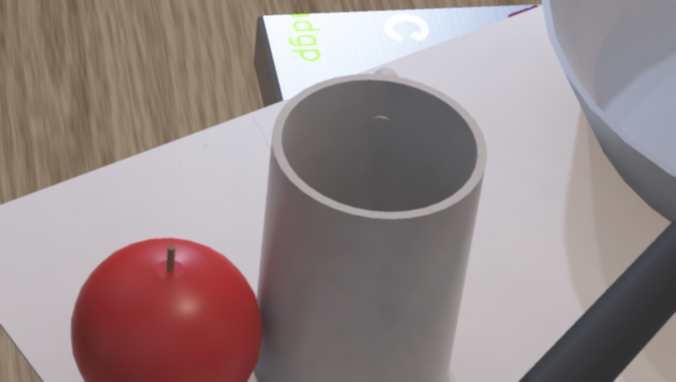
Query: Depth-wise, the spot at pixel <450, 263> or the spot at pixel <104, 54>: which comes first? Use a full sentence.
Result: Between the spot at pixel <450, 263> and the spot at pixel <104, 54>, the lens is nearest to the spot at pixel <450, 263>.
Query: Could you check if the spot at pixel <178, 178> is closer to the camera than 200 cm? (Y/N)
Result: Y
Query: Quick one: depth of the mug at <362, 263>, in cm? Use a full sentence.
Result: The estimated depth of the mug at <362, 263> from the camera is 73.4 cm.
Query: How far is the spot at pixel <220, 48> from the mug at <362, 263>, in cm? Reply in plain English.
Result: Straight-line distance, the spot at pixel <220, 48> to the mug at <362, 263>: 139.4 cm.
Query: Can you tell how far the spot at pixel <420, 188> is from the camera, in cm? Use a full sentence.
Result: The distance from the camera to the spot at pixel <420, 188> is 79.3 cm.
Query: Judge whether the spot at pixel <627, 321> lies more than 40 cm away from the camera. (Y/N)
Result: Y
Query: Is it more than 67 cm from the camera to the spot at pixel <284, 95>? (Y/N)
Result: Y
